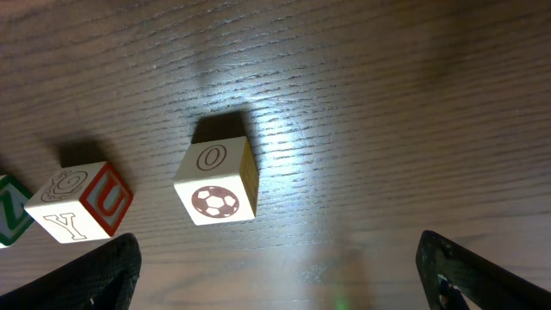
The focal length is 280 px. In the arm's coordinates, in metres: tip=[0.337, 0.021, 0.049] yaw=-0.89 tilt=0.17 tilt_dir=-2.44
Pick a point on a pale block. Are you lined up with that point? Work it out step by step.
Pale block: at (15, 220)
Where the gripper would land: (273, 154)
Offset right in the picture ~ -0.145 m
Offset up in the picture ~ -0.037 m
Picture right, in the arm's axes = (cos(yaw), sin(yaw)) = (cos(-0.89), sin(-0.89)) = (0.629, -0.777)
Picture up, in the arm's axes = (-sin(yaw), cos(yaw)) = (0.777, 0.629)
Move = offset right * picture right + offset up * picture up = -0.145 * (0.629, -0.777) + (-0.037) * (0.777, 0.629) = (-0.120, 0.089) m
Goal = tip + move = (0.337, 0.021) + (-0.120, 0.089) = (0.217, 0.110) m
Length of the move = sqrt((-0.120)**2 + 0.089**2) = 0.149 m
Lined up (within 0.02 m)? 0.149 >= 0.02, so no
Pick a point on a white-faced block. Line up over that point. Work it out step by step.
White-faced block: at (217, 175)
Where the gripper would land: (273, 154)
Offset right in the picture ~ -0.024 m
Offset up in the picture ~ 0.009 m (measured in the arm's xy plane; from this camera angle, the point appears below the landing spot)
Picture right, in the arm's axes = (cos(yaw), sin(yaw)) = (cos(-0.89), sin(-0.89)) = (0.629, -0.777)
Picture up, in the arm's axes = (-sin(yaw), cos(yaw)) = (0.777, 0.629)
Move = offset right * picture right + offset up * picture up = -0.024 * (0.629, -0.777) + 0.009 * (0.777, 0.629) = (-0.008, 0.024) m
Goal = tip + move = (0.337, 0.021) + (-0.008, 0.024) = (0.329, 0.045) m
Length of the move = sqrt((-0.008)**2 + 0.024**2) = 0.025 m
Lined up before moving (within 0.02 m)? 0.025 >= 0.02, so no
